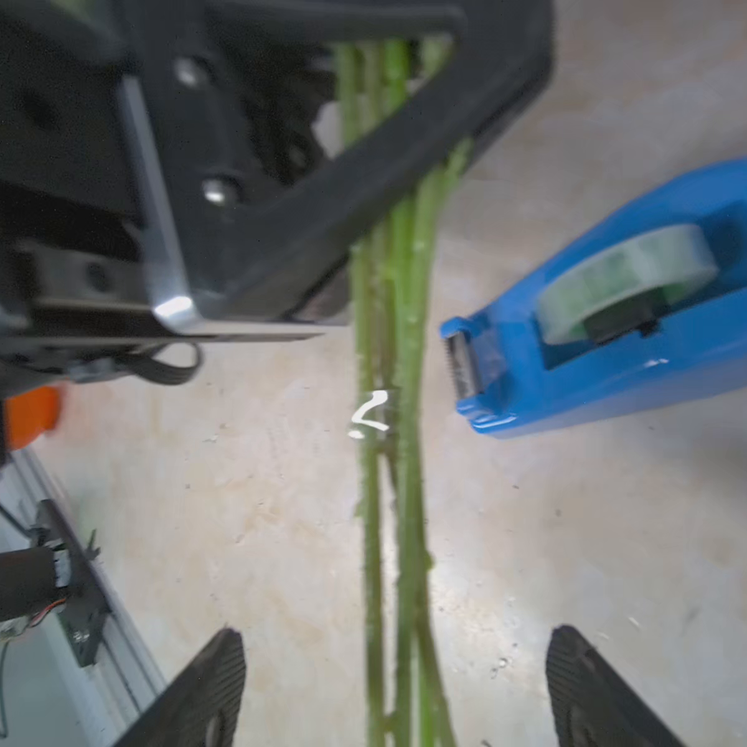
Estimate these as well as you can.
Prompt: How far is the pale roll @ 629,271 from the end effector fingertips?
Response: 10.3 cm away.

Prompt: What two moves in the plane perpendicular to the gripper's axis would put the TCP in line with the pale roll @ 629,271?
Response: Move 6.2 cm to the right and 6.3 cm up.

